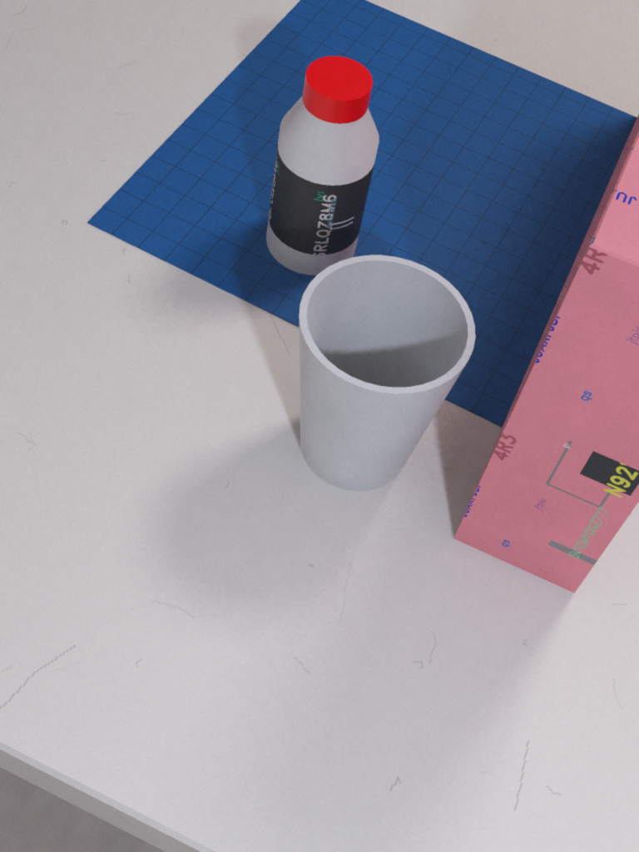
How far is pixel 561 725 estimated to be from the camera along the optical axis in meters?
0.456

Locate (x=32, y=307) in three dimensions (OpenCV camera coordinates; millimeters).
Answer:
(-137, -57, 541)

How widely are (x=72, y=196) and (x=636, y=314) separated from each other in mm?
331

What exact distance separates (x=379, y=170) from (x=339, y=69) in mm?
123

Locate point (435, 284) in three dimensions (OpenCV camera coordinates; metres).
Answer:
(0.048, -0.058, 0.465)

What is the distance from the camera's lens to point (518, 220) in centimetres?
61.5

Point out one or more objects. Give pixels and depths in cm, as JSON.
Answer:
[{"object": "cup", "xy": [380, 346], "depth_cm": 50.1}]

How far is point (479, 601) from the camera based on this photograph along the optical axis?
0.482 meters

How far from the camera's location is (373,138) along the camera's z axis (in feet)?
1.713

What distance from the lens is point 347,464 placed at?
0.484m

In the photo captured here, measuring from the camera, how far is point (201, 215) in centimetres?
58.8

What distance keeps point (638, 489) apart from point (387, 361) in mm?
133

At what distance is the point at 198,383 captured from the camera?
0.528 m

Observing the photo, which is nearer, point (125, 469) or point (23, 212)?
point (125, 469)

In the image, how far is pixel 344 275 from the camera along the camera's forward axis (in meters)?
0.465

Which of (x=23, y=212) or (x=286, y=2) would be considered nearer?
(x=23, y=212)

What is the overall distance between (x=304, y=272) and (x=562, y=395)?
20.7 centimetres
